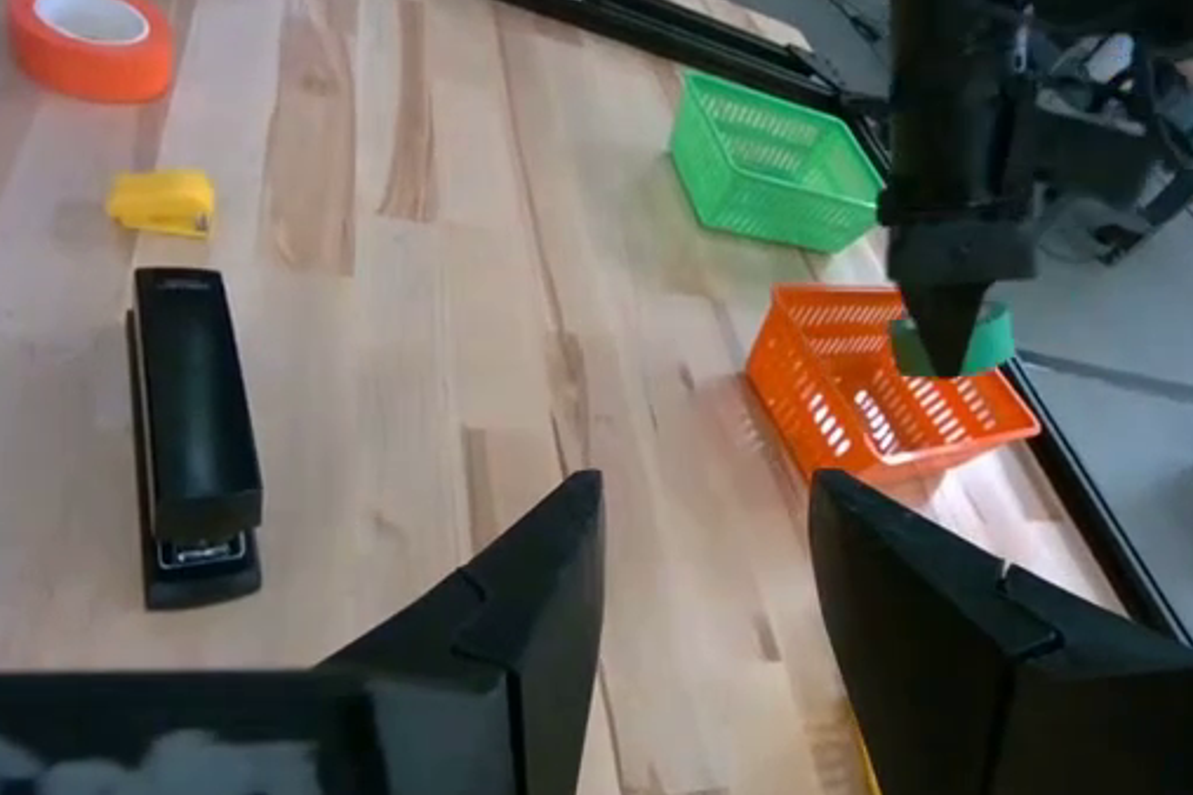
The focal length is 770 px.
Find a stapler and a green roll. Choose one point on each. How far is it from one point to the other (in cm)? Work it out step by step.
Stapler: pixel (194, 424), depth ≈ 22.9 cm
Green roll: pixel (989, 351), depth ≈ 39.0 cm
Difference across the image ≈ 31.1 cm
Depth difference = 39.0 - 22.9 = 16.1 cm
Distance = sqrt(difference across the image^2 + depth difference^2) = sqrt(31.1^2 + 16.1^2) = 35.0 cm
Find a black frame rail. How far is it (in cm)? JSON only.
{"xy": [758, 59], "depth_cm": 72.1}
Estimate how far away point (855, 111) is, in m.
0.745
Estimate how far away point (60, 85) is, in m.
0.345
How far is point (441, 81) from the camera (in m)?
0.491
